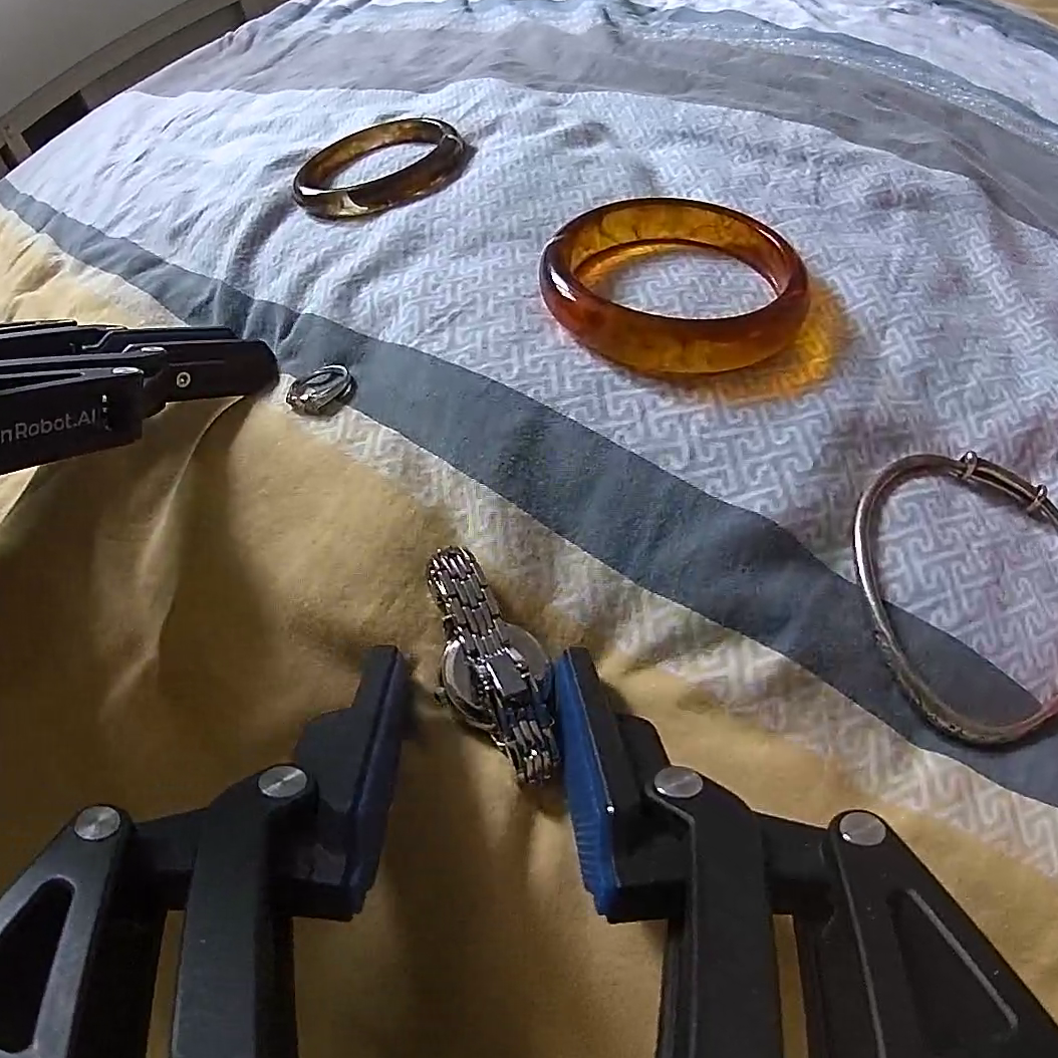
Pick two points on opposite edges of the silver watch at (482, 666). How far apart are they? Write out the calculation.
Real size ≈ 2.0 cm
Edges: (440, 672), (547, 659)
Apparent size = √((547 - 440)² + (672 - 659)²) = 108 px
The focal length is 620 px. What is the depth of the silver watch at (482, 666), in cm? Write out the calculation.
Distance = focal length × real size / apparent size = 620 × 2.0 / 108 = 11.5 cm
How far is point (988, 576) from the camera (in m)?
0.100
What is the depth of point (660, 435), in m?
0.133
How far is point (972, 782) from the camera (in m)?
0.081
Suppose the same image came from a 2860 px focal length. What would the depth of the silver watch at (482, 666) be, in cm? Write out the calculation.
Distance = focal length × real size / apparent size = 2860 × 2.0 / 108 = 53.0 cm
